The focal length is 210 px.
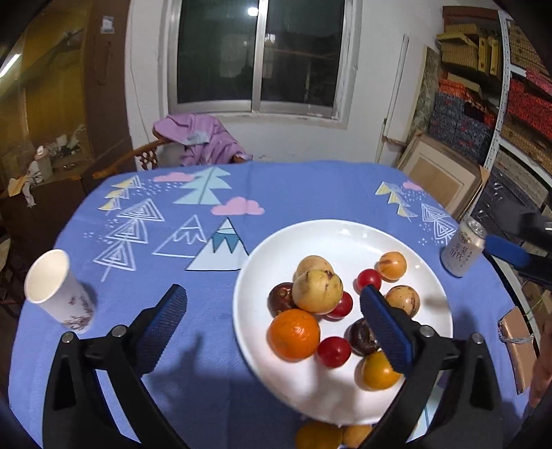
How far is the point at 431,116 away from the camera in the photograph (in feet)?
3.538

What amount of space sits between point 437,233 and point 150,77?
1.459 metres

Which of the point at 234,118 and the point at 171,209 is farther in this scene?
the point at 234,118

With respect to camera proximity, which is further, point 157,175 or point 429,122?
point 429,122

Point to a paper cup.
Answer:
[56,289]

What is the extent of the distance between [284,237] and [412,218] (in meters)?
0.309

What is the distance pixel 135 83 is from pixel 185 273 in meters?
1.282

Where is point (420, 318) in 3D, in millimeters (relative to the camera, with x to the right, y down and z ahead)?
(185, 114, 201)

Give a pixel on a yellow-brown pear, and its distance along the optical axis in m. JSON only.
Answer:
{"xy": [316, 292], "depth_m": 0.162}

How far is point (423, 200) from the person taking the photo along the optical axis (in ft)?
1.435

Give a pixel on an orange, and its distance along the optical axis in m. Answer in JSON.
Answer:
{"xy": [293, 333], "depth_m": 0.152}

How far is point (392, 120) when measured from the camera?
116.2 cm

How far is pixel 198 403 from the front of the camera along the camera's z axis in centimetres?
13.2

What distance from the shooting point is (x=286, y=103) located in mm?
1195

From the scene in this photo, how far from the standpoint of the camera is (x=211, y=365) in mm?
165

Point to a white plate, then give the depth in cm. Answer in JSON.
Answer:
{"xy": [341, 238], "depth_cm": 28.8}

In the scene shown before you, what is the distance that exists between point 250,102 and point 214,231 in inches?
46.31

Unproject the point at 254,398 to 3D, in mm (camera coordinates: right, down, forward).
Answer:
(-17, 153, 144)

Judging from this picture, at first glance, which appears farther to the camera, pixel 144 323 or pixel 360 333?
pixel 360 333

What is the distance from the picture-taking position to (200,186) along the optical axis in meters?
0.400

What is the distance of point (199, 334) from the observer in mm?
189
